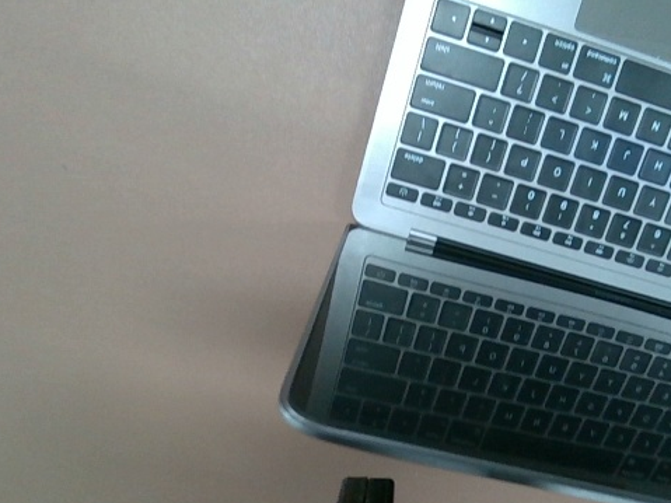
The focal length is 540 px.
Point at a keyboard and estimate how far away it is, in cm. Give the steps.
Location: (547, 138)
Endpoints: (603, 258), (663, 71)
Size in the image = sqrt((663 - 603)**2 + (258 - 71)**2) = 196 px
Actual size ~ 10.0 cm
Depth = focal length * actual size / size in the image = 540 * 10.0 / 196 = 27.6 cm
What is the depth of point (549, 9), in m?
0.266
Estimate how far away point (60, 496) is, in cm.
32.7
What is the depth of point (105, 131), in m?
0.276
